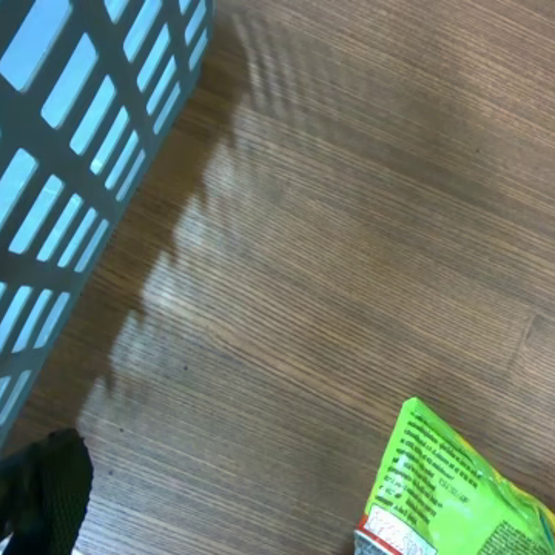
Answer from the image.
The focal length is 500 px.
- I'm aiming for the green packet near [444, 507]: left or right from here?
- Should be right.
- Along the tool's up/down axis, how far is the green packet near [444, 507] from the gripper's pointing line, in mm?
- You need 141 millimetres down.
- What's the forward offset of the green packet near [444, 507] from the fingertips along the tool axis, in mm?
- 104 millimetres in the pointing direction.
